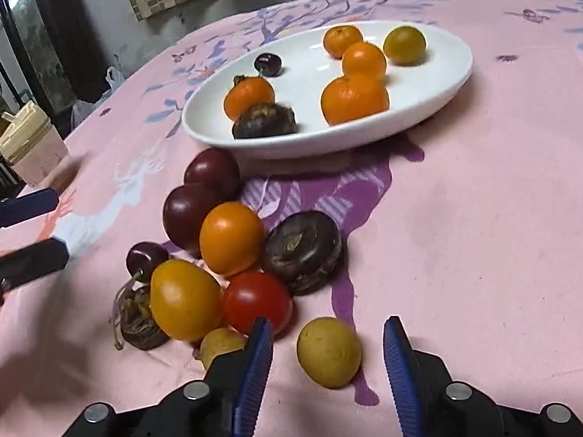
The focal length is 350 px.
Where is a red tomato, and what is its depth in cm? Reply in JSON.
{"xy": [253, 296], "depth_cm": 14.2}
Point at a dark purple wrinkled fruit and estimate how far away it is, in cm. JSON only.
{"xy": [216, 169], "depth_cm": 21.0}
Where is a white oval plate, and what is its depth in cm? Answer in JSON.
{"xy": [203, 111], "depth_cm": 29.0}
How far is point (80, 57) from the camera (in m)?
1.13
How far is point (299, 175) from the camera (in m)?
0.22
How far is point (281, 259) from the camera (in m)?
0.16
